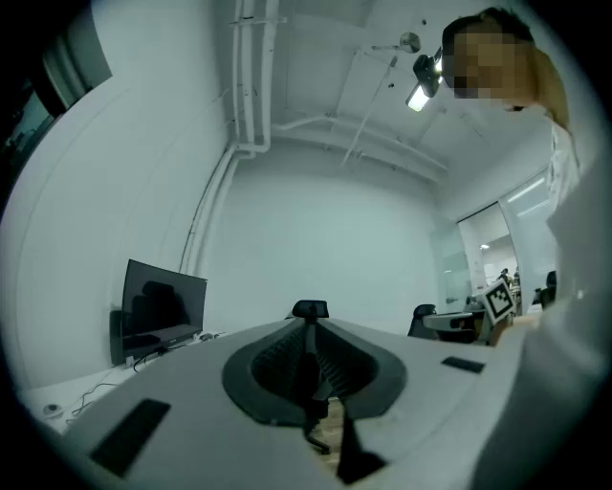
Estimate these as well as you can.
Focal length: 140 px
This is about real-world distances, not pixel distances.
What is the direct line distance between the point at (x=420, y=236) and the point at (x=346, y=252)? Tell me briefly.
Just about 151 cm.
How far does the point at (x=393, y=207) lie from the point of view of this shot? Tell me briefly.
Estimated at 215 cm.
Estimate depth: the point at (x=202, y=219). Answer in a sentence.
That's 105 cm.
